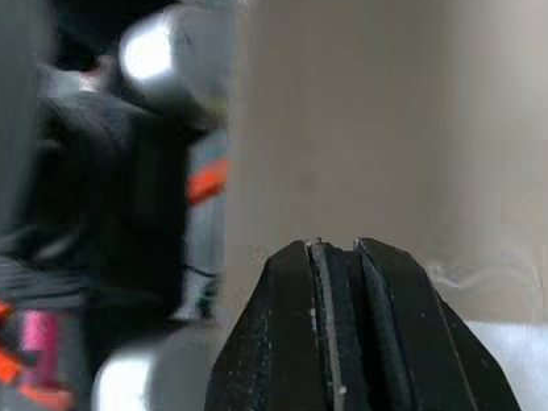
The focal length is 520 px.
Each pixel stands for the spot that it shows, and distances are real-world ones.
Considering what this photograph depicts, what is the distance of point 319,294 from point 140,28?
0.368 meters

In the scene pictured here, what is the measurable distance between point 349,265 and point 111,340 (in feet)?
0.994

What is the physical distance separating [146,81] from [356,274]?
0.330 meters

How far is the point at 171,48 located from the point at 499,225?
296mm

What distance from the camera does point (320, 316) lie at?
0.067 m

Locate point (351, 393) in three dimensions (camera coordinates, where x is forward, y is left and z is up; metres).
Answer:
(0.058, -0.009, -0.021)

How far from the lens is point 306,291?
71 millimetres

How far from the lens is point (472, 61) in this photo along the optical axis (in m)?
0.143

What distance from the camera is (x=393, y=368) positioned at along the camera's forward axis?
0.200ft

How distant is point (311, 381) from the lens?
2.30 inches

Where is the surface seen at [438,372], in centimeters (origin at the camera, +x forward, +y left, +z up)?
(6.0, -1.9, -2.0)

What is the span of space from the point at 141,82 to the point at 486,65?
28.7cm

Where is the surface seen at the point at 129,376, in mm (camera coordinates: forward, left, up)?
(316, 88, -104)

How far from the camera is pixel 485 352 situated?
0.068 meters

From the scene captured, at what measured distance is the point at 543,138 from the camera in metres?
0.128

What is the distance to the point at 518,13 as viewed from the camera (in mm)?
141

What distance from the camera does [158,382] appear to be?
31.2cm
